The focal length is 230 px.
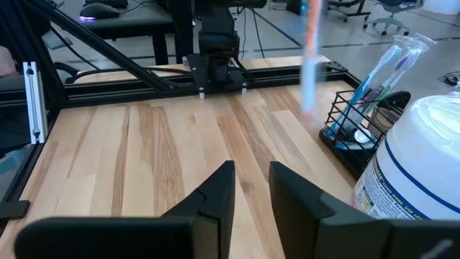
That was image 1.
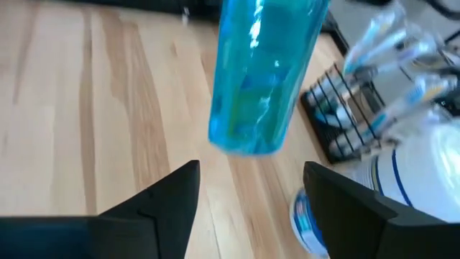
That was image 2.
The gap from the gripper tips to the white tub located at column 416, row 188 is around 16.2 cm.
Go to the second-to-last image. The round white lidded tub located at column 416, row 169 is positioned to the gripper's right.
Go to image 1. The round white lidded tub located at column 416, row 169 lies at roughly 16.1 cm from the camera.
